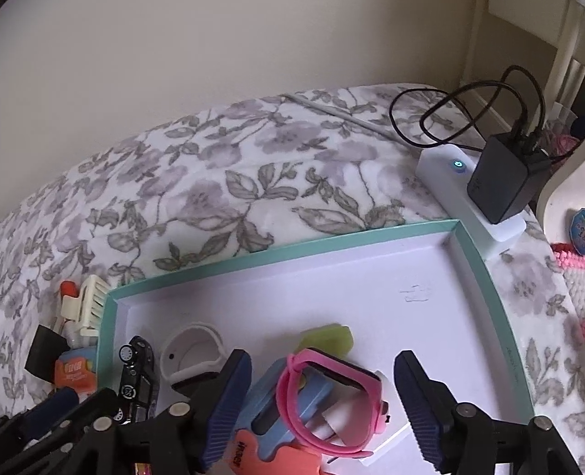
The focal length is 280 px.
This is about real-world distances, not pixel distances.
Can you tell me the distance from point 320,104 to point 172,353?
343 mm

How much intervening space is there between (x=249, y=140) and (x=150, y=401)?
28.8cm

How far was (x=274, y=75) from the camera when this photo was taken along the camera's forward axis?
15.52 inches

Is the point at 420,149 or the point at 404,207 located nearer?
the point at 404,207

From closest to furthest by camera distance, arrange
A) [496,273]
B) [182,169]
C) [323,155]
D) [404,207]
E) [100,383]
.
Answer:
[100,383] < [496,273] < [404,207] < [323,155] < [182,169]

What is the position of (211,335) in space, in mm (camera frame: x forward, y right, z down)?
(165, -53, 61)

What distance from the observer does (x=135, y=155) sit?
36.6cm

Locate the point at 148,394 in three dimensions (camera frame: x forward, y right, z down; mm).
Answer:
(153, -104, 102)

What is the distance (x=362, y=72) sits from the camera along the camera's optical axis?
39.9 centimetres

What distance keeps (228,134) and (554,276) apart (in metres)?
0.398

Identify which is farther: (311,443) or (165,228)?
(165,228)

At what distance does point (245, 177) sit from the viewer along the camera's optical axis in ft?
0.926

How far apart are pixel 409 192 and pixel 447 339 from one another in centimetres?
13.8

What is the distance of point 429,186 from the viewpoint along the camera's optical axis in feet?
0.788

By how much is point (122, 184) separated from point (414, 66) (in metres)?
0.488

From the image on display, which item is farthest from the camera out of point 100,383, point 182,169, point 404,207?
point 182,169

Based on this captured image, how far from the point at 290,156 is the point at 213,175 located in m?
0.085

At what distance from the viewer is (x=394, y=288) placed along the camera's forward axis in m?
0.191

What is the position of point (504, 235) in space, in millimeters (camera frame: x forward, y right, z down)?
(176, 166, -8)

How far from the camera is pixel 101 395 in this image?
11.8 cm

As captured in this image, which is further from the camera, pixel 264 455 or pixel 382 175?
pixel 382 175

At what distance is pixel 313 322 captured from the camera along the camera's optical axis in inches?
7.33

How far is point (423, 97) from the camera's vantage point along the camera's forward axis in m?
0.352
